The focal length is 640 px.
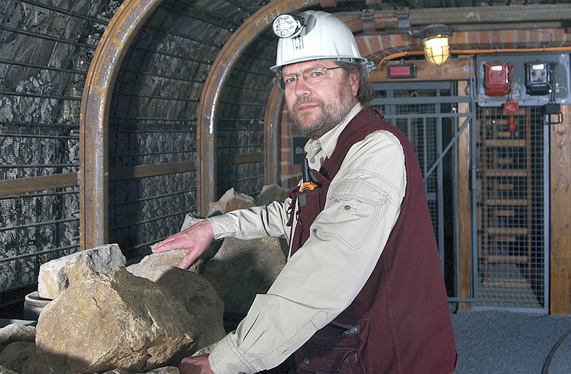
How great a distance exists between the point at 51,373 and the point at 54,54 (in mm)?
1622

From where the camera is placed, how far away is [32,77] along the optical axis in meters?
2.79

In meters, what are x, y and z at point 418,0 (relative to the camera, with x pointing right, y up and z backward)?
(0.96, 1.35, -4.62)

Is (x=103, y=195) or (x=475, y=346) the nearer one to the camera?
(x=103, y=195)

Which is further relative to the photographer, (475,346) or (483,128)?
(483,128)

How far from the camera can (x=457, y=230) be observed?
248 inches

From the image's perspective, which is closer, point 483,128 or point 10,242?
point 10,242

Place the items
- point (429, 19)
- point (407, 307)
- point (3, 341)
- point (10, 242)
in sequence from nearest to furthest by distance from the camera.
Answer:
point (407, 307)
point (3, 341)
point (10, 242)
point (429, 19)

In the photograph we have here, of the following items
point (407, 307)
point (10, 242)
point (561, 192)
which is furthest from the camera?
point (561, 192)

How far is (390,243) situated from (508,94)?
5.16 m

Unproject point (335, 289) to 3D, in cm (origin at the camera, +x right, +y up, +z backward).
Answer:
(12, -24, -147)

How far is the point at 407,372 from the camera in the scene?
1.71 metres

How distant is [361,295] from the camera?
1675 millimetres

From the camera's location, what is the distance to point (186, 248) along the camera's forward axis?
221 centimetres

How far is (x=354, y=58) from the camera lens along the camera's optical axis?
2025 millimetres

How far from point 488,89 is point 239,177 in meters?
2.72

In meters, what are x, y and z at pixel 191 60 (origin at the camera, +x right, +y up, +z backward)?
(-0.61, 0.82, -4.12)

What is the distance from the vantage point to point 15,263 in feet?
9.18

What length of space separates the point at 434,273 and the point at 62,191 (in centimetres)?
199

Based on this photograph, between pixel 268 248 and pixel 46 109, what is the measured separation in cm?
122

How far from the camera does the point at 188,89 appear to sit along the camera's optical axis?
422 centimetres

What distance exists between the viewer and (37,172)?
9.44 ft

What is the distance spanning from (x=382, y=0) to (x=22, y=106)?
117 inches
